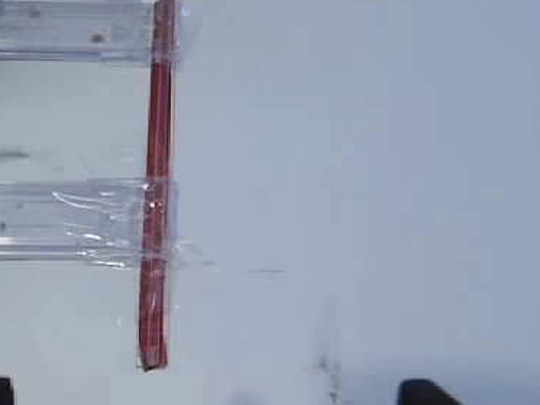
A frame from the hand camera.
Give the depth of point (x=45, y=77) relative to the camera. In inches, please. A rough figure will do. 13in or so.
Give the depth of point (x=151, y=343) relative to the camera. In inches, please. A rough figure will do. 11in or so.
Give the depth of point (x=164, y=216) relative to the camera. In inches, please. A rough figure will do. 12in or so.
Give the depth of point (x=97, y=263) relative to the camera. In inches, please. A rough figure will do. 11in or so.
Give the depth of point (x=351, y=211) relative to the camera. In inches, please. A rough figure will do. 12in or so.
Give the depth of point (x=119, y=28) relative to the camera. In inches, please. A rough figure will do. 14in or so.
